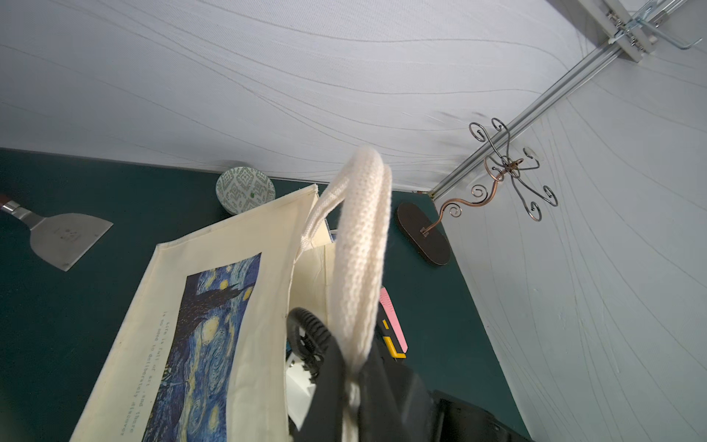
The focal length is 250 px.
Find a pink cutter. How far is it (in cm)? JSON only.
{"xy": [393, 321], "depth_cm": 58.1}
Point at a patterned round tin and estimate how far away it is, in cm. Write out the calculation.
Position in the image: (245, 189)
Opposite edges: (217, 198), (268, 177)
Span in the image = sqrt((268 - 217)^2 + (198 - 177)^2) = 55 px
True span ≈ 11.4 cm
Depth = focal length * true span / span in the image = 250 * 11.4 / 55 = 51.8 cm
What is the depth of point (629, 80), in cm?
52.9
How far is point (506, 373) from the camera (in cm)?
71.9
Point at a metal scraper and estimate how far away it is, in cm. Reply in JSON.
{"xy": [60, 236], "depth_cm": 40.1}
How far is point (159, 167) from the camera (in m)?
0.524
